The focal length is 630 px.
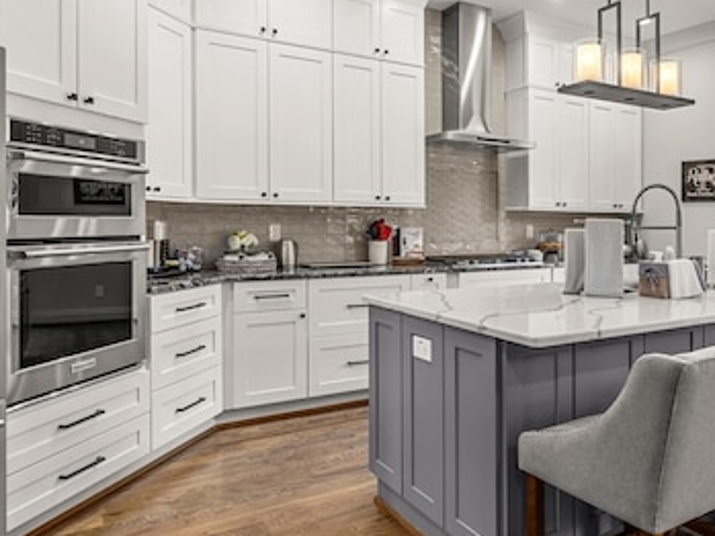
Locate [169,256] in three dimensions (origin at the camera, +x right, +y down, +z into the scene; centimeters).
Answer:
(-115, -8, 410)

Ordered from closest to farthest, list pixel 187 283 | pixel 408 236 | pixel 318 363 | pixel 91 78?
pixel 91 78
pixel 187 283
pixel 318 363
pixel 408 236

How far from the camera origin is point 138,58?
3.03m

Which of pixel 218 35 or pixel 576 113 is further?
pixel 576 113

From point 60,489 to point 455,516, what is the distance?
156cm

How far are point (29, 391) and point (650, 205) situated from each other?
5247mm

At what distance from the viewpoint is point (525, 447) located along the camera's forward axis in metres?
1.83

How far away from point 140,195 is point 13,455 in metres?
1.18

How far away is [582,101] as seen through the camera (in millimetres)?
5399

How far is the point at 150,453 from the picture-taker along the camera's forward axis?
324 cm

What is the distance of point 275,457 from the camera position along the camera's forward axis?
342 cm

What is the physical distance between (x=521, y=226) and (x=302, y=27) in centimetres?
269

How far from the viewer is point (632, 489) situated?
1.50 m

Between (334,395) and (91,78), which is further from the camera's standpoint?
(334,395)

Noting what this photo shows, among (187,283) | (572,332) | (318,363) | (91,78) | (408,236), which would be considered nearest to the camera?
(572,332)

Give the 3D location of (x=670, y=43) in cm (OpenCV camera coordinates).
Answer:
(293, -210, 544)

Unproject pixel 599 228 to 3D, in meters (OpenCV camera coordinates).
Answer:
(0.99, -0.16, 2.45)

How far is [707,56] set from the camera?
16.8 ft

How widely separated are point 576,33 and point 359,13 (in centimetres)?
224

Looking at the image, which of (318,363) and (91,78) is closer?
(91,78)

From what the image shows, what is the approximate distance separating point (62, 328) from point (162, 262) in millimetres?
1299

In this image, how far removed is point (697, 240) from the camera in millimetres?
5407

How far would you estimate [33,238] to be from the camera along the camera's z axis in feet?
8.17
